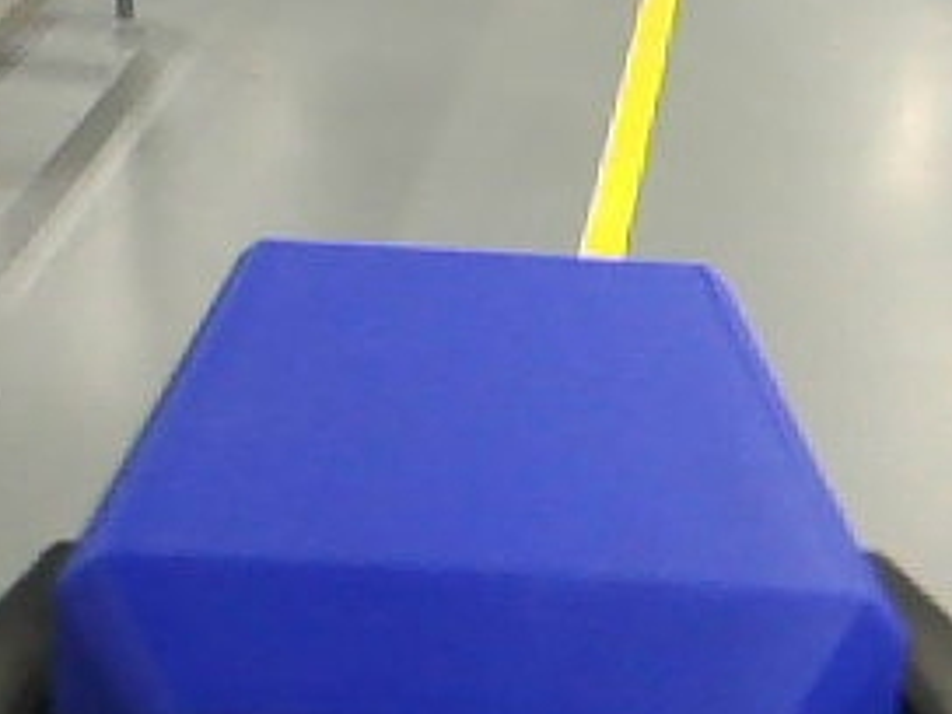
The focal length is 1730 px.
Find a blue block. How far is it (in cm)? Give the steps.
Location: (470, 610)
Endpoints: (54, 691), (897, 691)
Size in the image = 897 - 54 = 843 px
Actual size ≈ 4.5 cm
Distance from the camera = focal length × actual size / size in the image = 1730 × 4.5 / 843 = 9.2 cm
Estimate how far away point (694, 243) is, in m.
2.126
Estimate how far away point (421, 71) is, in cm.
251.9
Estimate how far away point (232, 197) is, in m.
2.192
